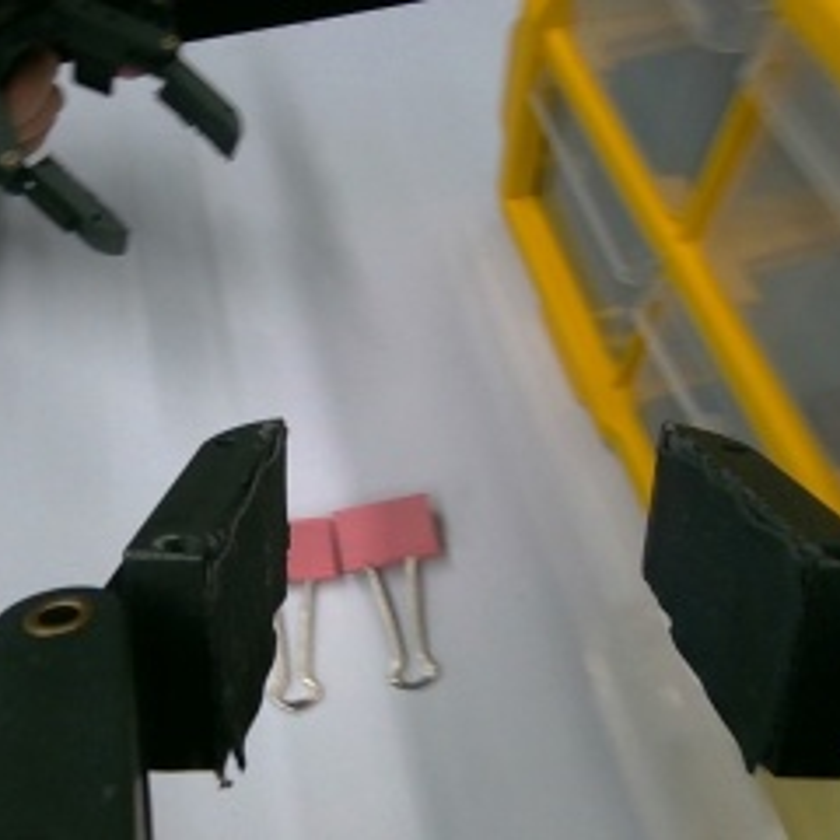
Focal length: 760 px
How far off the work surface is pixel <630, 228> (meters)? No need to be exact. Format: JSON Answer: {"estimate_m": 0.10}
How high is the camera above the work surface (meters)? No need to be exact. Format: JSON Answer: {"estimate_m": 0.32}
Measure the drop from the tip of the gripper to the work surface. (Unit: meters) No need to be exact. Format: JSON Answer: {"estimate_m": 0.22}
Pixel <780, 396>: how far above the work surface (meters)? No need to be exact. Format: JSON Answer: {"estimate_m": 0.12}
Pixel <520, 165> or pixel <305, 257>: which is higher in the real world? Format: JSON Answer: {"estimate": "pixel <520, 165>"}
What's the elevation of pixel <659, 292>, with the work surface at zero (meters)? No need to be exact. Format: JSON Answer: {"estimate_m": 0.10}
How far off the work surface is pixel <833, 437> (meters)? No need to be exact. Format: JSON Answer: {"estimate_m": 0.13}
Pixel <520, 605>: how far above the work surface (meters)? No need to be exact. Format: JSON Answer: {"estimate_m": 0.00}
